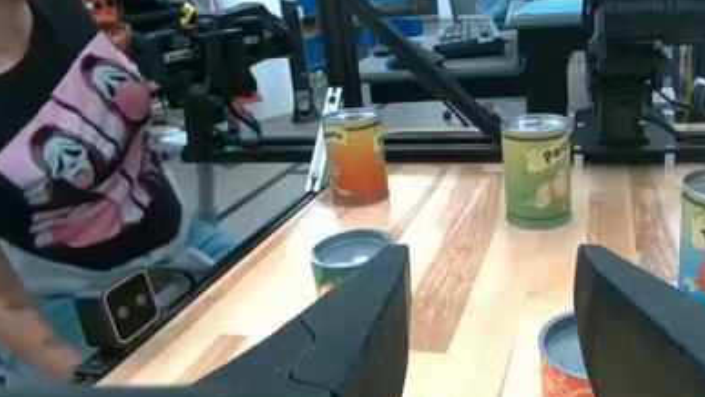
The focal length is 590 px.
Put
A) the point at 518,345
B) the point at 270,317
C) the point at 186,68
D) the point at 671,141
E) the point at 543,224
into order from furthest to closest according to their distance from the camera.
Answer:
the point at 186,68, the point at 671,141, the point at 543,224, the point at 270,317, the point at 518,345

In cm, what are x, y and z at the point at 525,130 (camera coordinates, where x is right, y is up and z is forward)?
(16.6, 6.5, 54.8)

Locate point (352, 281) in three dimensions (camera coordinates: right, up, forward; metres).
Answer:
(0.000, -0.012, 0.091)

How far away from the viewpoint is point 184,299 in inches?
21.20

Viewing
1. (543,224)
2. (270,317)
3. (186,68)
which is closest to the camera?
(270,317)

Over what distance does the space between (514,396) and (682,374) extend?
1.030ft

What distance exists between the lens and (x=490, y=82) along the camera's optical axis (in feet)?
3.73

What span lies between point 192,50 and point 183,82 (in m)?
0.05

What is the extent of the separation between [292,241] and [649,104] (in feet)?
1.50

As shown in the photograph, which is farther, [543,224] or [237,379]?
[543,224]

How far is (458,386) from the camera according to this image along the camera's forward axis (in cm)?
37.1

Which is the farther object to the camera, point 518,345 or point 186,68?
point 186,68

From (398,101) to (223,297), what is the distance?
629 mm

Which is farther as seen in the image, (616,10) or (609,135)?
(609,135)

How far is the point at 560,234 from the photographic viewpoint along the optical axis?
54.6 centimetres

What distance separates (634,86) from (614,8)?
0.422ft

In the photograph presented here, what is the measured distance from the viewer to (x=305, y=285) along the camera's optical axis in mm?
531

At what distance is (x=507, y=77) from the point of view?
1.14 metres

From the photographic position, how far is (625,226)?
537 mm

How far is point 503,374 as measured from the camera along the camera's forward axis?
1.226 feet

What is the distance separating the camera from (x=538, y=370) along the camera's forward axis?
1.218 ft

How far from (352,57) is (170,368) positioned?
49.2 cm

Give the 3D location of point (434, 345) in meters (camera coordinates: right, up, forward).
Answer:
(0.059, -0.102, 0.415)
